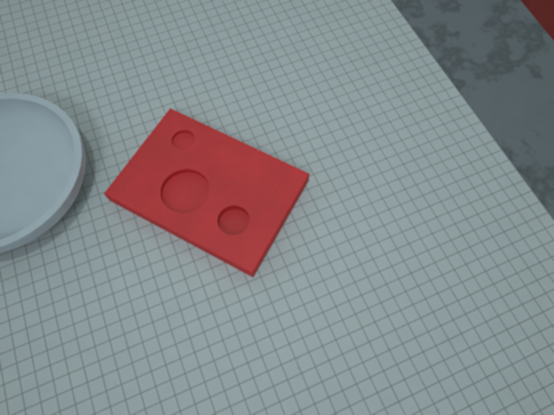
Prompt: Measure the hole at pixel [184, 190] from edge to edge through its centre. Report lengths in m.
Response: 0.030 m

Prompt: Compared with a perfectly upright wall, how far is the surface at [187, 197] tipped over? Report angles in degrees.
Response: 90°

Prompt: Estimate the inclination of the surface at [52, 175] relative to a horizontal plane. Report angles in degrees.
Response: 0°

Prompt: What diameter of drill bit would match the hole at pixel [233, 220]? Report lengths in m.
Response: 0.019 m

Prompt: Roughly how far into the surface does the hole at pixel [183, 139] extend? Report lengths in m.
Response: 0.003 m

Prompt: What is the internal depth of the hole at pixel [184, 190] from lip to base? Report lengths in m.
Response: 0.005 m

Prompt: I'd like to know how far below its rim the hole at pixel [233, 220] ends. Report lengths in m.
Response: 0.006 m

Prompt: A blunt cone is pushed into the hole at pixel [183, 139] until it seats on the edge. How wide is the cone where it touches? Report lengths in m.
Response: 0.015 m

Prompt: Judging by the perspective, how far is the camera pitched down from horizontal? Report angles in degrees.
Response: 66°

